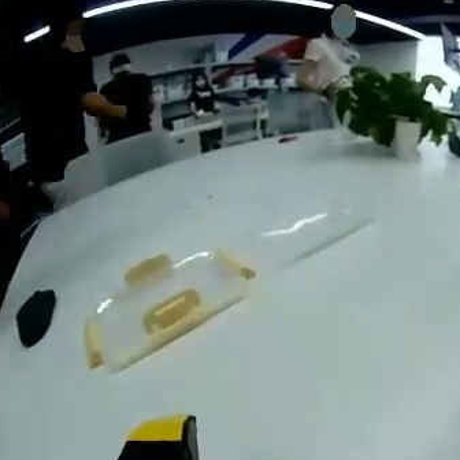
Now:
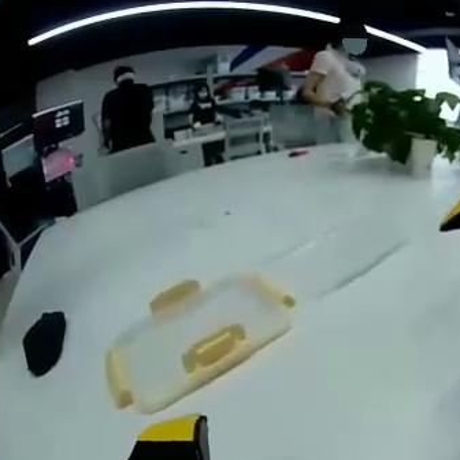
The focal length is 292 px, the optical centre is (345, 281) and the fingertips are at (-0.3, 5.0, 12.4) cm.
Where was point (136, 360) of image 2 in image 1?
[108, 325]
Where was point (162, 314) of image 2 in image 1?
[135, 286]
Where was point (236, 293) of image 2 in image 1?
[199, 265]
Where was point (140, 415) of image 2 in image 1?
[109, 374]
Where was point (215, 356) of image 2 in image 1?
[172, 319]
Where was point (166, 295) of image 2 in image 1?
[138, 268]
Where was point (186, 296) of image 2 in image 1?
[158, 269]
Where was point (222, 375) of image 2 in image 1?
[180, 337]
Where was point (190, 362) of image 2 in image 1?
[149, 324]
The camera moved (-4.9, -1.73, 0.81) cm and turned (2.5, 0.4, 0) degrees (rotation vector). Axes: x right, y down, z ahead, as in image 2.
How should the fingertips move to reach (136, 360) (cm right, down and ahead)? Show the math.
Match in image 1: (108, 325)
Lens distortion: too large to triangulate
Estimated depth ~ 21.8 cm
Right of the camera ~ -19.9 cm
Down from the camera ~ 7.5 cm
Offset = (right, down, depth) - fingertips = (-19.9, 7.5, 21.8) - (-0.3, 5.0, 12.4) = (-19.6, 2.5, 9.4) cm
Would the fingertips close on that exact spot? no
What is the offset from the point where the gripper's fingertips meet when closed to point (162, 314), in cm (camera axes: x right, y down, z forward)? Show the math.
Match in image 1: (135, 286)
Lens distortion: too large to triangulate
Estimated depth ~ 26.0 cm
Right of the camera ~ -19.2 cm
Down from the camera ~ 3.4 cm
Offset = (right, down, depth) - fingertips = (-19.2, 3.4, 26.0) - (-0.3, 5.0, 12.4) = (-18.9, -1.6, 13.6) cm
Would the fingertips close on that exact spot? no
